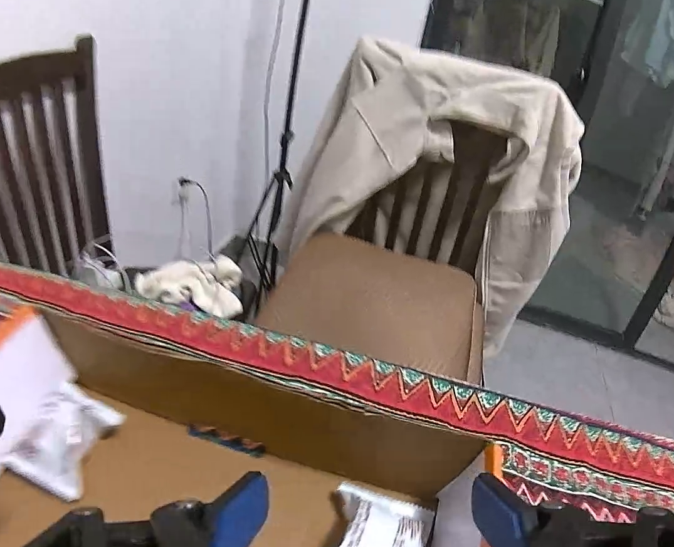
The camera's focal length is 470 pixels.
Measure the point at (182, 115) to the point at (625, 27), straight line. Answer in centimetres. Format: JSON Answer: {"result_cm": 151.7}
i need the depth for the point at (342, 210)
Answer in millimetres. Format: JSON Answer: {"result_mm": 970}
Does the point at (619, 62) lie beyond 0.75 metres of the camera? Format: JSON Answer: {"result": true}
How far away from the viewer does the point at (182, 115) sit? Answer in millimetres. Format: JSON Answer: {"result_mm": 1297}
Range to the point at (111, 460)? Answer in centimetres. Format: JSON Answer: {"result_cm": 26.2}
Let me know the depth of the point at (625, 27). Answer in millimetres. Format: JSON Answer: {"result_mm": 1278}
